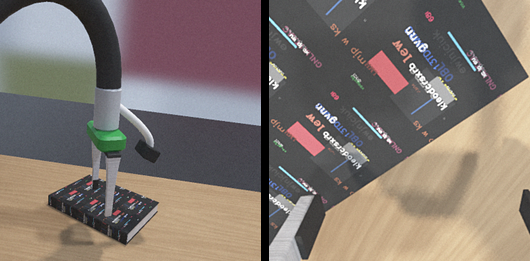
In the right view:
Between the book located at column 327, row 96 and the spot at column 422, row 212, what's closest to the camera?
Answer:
Pretty sure it's the book located at column 327, row 96.
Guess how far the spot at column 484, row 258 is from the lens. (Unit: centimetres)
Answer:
Roughly 21.4 cm from the viewpoint.
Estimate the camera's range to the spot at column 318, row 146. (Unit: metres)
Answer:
0.153 m.
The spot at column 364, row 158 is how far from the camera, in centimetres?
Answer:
Looks like 15.3 cm.
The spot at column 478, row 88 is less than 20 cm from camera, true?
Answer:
Yes
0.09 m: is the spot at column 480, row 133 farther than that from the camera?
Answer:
Yes
